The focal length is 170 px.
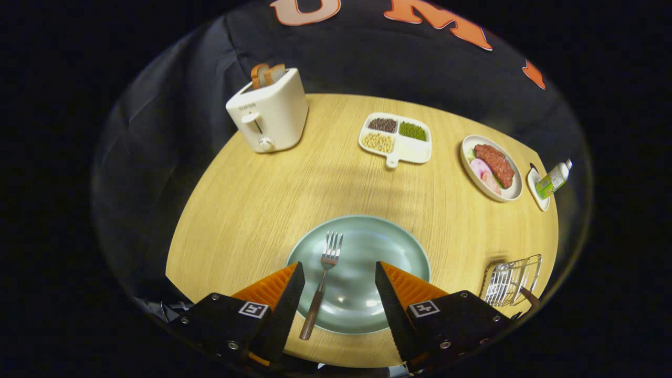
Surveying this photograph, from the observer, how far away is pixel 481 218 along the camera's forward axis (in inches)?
10.17

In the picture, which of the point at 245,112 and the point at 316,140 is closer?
the point at 245,112

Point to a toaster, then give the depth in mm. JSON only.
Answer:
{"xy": [268, 113], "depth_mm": 265}

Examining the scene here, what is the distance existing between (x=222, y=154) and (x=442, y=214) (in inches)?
23.24

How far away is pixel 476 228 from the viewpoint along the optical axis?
0.818 ft

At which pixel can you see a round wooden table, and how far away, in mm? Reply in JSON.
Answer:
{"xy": [251, 210], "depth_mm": 312}

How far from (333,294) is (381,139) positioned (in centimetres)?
36.8

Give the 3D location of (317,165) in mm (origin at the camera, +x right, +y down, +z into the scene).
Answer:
(-49, -73, 359)

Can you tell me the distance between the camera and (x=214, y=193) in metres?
0.343

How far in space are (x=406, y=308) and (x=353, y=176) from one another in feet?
0.950

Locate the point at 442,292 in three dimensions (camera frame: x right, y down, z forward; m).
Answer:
(0.066, 0.072, 0.079)

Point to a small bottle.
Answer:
(553, 178)

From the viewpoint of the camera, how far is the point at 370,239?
0.257m

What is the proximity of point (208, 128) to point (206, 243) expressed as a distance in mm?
714

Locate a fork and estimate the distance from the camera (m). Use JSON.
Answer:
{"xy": [321, 281], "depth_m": 0.215}

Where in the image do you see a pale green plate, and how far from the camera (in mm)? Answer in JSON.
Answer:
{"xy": [388, 247], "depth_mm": 248}

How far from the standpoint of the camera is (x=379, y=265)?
0.143m

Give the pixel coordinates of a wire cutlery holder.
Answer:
(512, 281)

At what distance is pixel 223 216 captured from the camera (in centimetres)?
30.9

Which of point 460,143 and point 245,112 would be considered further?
point 460,143

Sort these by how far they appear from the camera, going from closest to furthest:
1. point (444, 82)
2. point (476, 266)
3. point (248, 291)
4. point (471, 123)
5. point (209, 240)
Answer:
point (248, 291)
point (476, 266)
point (209, 240)
point (444, 82)
point (471, 123)

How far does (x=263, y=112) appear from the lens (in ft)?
0.851

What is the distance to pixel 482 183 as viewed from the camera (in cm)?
26.1
